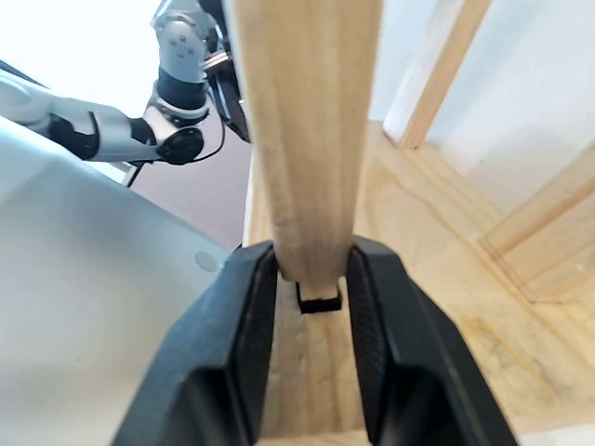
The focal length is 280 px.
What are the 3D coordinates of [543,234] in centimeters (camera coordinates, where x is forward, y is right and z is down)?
(12.9, 11.1, -0.1)

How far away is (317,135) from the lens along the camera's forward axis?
63 mm

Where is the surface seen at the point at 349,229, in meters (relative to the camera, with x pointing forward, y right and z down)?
(0.080, 0.014, -0.002)

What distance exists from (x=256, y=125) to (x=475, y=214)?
0.580ft

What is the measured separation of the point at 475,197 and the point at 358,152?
7.17 inches

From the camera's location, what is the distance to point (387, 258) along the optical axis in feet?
0.24

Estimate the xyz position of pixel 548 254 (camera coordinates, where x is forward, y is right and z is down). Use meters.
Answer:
(0.128, 0.112, 0.008)

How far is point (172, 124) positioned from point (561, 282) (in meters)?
0.41

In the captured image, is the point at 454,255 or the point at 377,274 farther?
the point at 454,255

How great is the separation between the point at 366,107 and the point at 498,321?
11.3cm

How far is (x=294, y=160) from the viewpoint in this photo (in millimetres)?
66

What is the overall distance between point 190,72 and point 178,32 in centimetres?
4.2

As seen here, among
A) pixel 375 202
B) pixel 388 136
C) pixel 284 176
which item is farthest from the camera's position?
pixel 388 136

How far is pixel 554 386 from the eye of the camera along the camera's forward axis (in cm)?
10.4

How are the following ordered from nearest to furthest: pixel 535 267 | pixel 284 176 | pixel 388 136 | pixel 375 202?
pixel 284 176 → pixel 535 267 → pixel 375 202 → pixel 388 136

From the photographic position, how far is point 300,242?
0.08m

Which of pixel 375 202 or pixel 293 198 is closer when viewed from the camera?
pixel 293 198

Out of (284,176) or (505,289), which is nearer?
(284,176)

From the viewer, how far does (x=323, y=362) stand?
98 millimetres

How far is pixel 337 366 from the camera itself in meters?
0.10

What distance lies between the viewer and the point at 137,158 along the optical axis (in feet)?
1.20

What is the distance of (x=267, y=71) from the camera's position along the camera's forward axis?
5.5 cm
